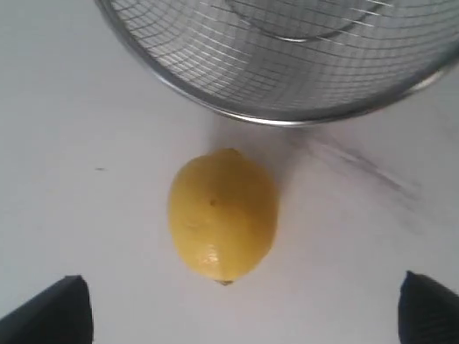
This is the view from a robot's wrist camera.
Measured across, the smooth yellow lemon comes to 0.059 m.
